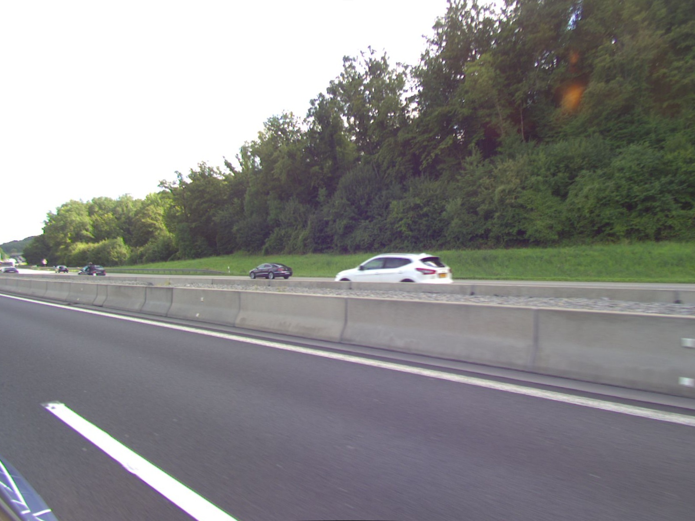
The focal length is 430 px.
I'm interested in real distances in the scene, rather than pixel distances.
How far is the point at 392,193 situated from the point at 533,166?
16950 mm

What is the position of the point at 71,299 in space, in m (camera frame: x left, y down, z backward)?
(12.21, 1.68, -19.26)

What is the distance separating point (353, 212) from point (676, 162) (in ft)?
111

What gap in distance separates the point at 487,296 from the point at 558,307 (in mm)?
1944

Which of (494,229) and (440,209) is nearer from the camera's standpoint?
(494,229)

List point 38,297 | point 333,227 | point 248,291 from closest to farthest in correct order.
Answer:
point 248,291, point 38,297, point 333,227

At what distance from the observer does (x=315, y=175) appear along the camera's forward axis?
71.2m

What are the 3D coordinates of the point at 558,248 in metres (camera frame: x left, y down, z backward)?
(-19.13, -1.03, -39.14)

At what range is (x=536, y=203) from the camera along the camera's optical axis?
3995cm

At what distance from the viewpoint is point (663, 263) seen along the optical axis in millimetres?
27319

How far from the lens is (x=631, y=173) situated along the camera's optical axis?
119ft

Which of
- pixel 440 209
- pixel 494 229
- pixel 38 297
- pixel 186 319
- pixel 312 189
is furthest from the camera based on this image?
pixel 312 189

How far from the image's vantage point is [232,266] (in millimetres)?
62284

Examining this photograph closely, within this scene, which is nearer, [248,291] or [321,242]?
[248,291]

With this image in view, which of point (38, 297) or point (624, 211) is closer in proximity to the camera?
point (38, 297)

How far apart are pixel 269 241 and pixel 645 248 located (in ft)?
183

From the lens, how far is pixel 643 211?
35717 mm

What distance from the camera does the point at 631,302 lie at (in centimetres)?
681

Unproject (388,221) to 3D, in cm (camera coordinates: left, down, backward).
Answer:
(-494, -455, -5224)

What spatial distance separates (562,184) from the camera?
39963 mm

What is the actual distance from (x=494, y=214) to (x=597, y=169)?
9.81 meters

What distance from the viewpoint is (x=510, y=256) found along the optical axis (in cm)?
3540

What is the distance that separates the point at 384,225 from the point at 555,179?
20395mm
